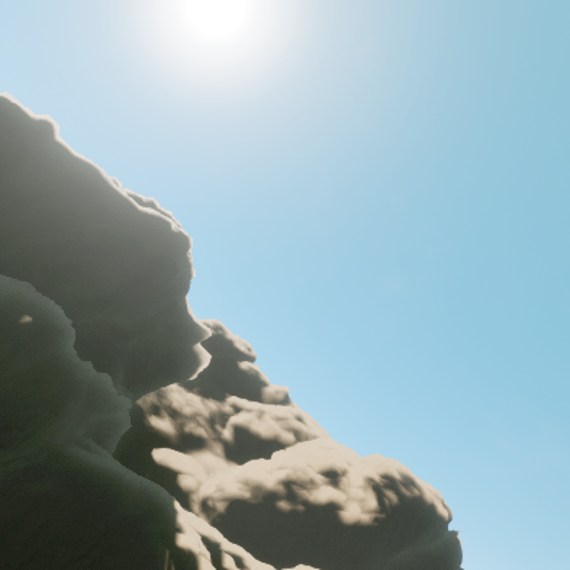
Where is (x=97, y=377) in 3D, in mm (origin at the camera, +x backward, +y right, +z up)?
(-34379, -14369, -6961)

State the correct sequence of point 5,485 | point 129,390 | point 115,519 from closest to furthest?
point 5,485
point 115,519
point 129,390

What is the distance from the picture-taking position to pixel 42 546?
2669 cm

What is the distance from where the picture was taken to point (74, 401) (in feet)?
99.9

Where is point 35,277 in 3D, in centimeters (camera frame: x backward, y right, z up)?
(-4291, -2452, 76)

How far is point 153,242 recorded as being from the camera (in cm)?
5322

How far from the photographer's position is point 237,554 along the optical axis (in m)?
38.0

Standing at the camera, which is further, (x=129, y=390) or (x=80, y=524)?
(x=129, y=390)

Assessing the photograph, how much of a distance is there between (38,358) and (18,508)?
874 cm

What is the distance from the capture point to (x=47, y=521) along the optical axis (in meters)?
27.0

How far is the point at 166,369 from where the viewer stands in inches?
2546

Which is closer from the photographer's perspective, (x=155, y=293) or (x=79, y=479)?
(x=79, y=479)

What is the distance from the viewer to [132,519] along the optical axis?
3133 centimetres

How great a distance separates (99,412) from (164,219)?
80.0 ft

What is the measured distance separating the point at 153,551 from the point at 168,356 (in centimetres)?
3581

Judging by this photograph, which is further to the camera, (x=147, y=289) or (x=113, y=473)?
(x=147, y=289)

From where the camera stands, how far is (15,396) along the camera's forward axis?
2657 cm

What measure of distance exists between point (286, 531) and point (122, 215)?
199 ft

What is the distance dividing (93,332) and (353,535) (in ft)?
190

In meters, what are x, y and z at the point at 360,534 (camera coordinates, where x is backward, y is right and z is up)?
(-82.00, 11.76, -41.05)

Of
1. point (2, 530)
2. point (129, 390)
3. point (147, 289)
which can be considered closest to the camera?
point (2, 530)

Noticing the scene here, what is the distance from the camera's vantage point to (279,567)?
79.9 metres

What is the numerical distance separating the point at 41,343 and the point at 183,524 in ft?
54.5
